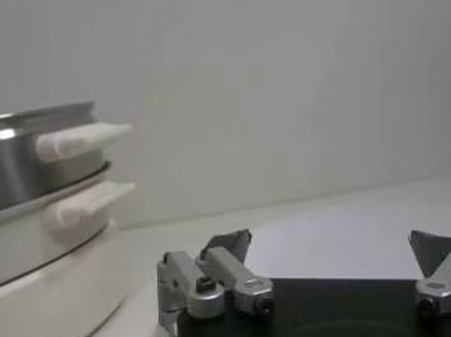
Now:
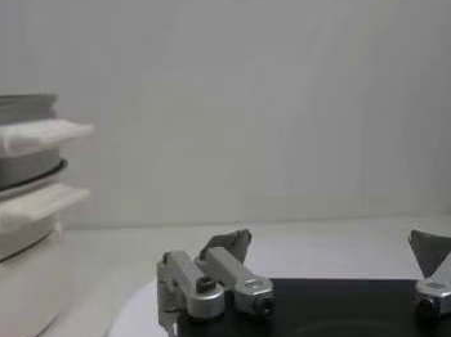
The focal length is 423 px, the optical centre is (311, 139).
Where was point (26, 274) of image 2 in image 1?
[90, 263]
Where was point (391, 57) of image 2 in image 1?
[400, 20]
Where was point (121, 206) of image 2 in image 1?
[164, 199]
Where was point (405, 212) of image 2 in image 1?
[433, 174]
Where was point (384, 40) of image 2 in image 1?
[391, 4]
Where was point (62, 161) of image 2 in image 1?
[106, 161]
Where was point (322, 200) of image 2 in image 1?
[352, 169]
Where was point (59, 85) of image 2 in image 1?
[90, 94]
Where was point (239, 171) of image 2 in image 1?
[268, 152]
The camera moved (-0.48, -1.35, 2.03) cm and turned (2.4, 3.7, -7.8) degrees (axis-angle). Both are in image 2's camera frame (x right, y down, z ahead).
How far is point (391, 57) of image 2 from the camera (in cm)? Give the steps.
In image 1: (400, 20)
Lens distortion: small
Corrected for the turn = (400, 20) rotated by (-2.4, -3.7, 7.8) degrees = (385, 51)
Shift in x = 385 − 391 = -6 px, too small to triangulate
Estimated depth ≈ 66.1 cm
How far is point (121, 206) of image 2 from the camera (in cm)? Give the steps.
In image 1: (164, 199)
Lens distortion: small
Corrected for the turn = (164, 199) rotated by (-2.4, -3.7, 7.8) degrees = (123, 196)
Shift in y = 196 − 206 = -10 px
Pixels from centre = 196 − 139 = 57 px
Depth = (focal length × move down − pixels from centre × move ahead) / shift = (423 × (-1.35) − 57 × 2.03) / (-10) = (-571.05 − 115.71) / (-10) = -686.76 / (-10) = 68.7 cm
